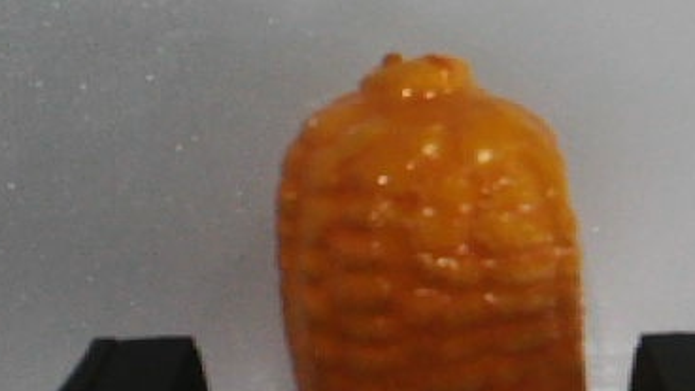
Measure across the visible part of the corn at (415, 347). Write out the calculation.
Actual size ≈ 3.9 cm
Opposite edges: (293, 355), (580, 338)
Size in the image = √((580 − 293)² + (355 − 338)²) = 288 px
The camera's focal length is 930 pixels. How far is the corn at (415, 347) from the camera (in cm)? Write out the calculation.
Distance from the camera = focal length × actual size / size in the image = 930 × 3.9 / 288 = 12.6 cm
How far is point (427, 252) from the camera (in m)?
0.12
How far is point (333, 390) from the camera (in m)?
0.12
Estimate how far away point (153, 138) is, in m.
0.15
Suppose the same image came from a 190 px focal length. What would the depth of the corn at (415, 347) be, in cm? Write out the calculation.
Distance from the camera = focal length × actual size / size in the image = 190 × 3.9 / 288 = 2.6 cm
